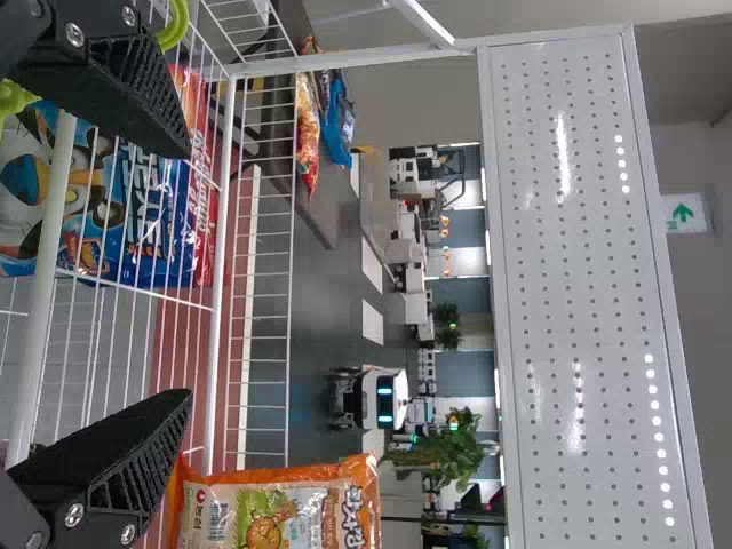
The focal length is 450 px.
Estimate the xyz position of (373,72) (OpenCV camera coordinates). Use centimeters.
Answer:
(1.0, -90.5, 203.3)

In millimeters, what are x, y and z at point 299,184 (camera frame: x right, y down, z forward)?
(-231, -280, 1448)

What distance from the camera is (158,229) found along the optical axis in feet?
1.717

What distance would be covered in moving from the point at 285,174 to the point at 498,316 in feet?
3.138

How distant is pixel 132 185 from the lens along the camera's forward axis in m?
0.509

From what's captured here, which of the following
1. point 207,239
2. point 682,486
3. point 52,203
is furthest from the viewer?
point 207,239

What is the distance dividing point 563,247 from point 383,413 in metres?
3.970

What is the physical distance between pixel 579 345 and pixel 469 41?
15.89 inches

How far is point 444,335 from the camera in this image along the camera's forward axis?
8.426 meters

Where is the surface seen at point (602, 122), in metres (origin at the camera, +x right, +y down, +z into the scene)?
(0.276, -0.179, 0.534)

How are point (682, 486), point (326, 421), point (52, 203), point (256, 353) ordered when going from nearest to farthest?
point (52, 203), point (682, 486), point (256, 353), point (326, 421)

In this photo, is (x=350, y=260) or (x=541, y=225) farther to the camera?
(x=350, y=260)

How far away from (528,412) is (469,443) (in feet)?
24.059

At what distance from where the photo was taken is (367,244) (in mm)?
6553

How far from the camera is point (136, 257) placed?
513mm

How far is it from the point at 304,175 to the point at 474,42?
0.877 meters

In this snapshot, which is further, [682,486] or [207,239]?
[207,239]

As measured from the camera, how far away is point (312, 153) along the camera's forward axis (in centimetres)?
138.8

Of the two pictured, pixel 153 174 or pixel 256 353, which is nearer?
pixel 153 174

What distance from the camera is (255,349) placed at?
2.833 m

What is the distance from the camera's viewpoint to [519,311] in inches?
19.74

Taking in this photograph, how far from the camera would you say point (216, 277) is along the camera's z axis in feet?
1.868

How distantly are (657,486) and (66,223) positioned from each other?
0.675 m
